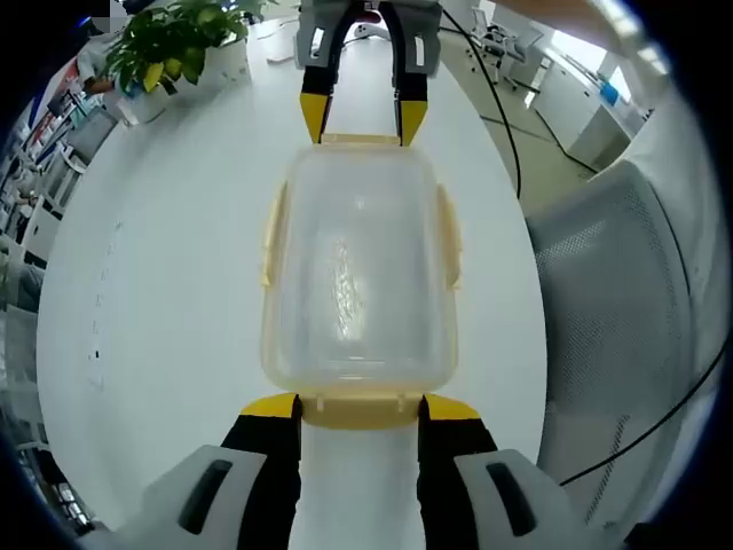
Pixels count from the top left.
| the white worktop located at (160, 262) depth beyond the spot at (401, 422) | 4.7 inches |
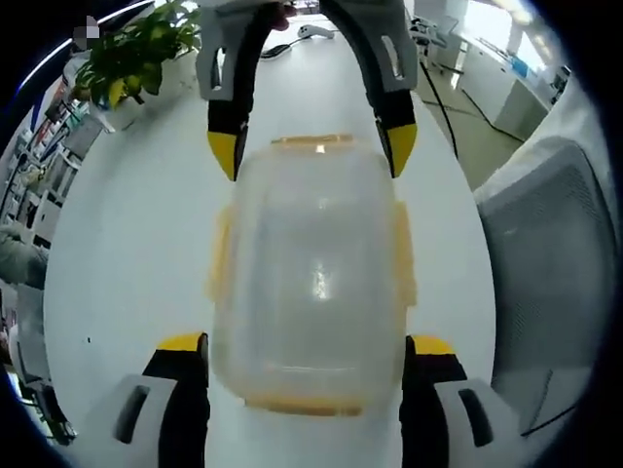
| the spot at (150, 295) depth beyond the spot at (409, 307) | 1.1 inches |
